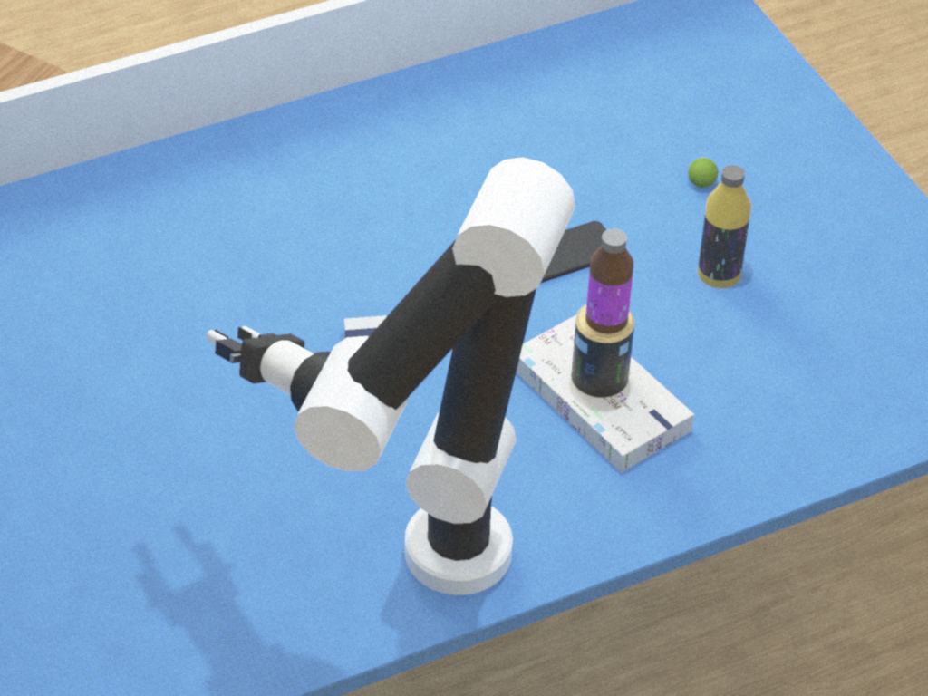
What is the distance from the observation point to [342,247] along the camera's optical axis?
3291 millimetres

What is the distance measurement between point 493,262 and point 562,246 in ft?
2.699

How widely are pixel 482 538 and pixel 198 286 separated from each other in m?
0.610

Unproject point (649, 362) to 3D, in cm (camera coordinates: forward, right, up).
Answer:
(315.8, 24.3, -1.8)

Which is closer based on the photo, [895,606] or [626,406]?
[626,406]

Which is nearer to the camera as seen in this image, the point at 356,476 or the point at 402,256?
the point at 356,476

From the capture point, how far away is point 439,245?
10.825 ft

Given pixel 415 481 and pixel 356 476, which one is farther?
pixel 356 476

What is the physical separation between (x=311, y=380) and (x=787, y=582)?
4.448 ft

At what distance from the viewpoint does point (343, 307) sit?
3213 mm

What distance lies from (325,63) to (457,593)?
3.091 feet

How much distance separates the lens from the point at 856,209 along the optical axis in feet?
11.050

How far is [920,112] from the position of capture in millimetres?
4506

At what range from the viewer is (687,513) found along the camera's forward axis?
9.786 feet

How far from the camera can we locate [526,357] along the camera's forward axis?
3113 mm

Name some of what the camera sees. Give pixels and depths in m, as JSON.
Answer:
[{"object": "bottle", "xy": [725, 230], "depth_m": 3.177}, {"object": "can", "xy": [601, 358], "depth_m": 3.010}]

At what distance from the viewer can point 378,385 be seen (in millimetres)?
2548

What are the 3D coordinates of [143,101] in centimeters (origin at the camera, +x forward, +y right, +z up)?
(337.2, -44.8, 34.5)
